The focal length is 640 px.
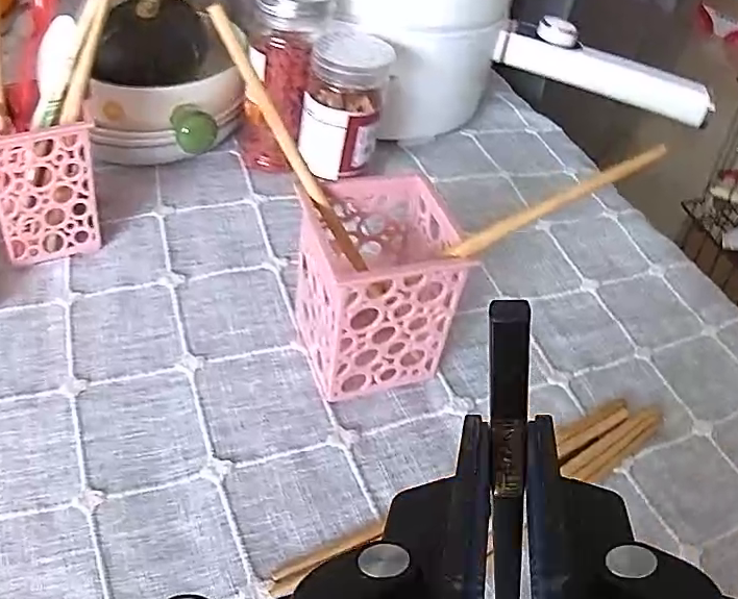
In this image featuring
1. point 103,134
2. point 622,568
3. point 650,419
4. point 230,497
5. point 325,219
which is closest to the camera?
point 622,568

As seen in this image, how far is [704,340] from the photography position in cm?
42.4

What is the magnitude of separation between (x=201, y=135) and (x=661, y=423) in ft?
1.175

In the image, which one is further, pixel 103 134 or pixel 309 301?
pixel 103 134

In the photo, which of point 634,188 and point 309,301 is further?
point 634,188

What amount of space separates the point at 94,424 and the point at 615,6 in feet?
2.620

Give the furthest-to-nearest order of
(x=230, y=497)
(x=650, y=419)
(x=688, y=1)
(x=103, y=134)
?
(x=688, y=1) > (x=103, y=134) > (x=650, y=419) > (x=230, y=497)

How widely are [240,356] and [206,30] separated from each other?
28.9cm

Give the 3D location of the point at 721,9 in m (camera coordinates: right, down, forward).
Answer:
(1.354, -1.173, 2.088)

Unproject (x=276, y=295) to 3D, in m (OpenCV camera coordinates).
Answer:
(-0.060, -0.002, 0.411)

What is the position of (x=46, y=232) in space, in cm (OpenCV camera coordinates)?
(-21.6, -4.1, 38.6)

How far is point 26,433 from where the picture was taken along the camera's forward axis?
1.023ft

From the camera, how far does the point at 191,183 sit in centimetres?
47.7

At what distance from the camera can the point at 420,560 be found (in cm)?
8.0

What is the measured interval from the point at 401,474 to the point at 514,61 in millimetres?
382

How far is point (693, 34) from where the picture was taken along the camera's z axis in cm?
205.7

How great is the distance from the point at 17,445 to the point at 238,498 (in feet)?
0.420

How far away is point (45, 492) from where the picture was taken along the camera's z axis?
0.291 m

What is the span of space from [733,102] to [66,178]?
1.938 m

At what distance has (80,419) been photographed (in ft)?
1.068

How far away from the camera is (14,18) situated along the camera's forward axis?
0.389m

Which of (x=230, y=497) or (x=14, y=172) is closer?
(x=230, y=497)

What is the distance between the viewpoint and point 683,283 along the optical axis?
1.535ft
